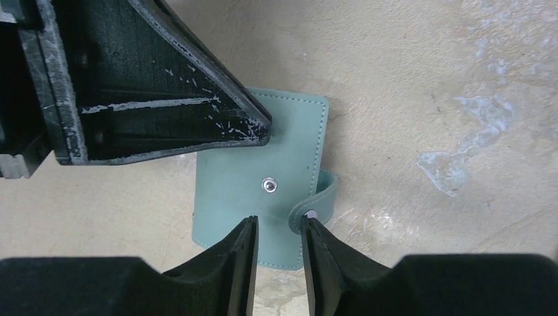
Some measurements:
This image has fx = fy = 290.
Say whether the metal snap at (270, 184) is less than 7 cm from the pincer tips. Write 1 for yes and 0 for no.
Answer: 1
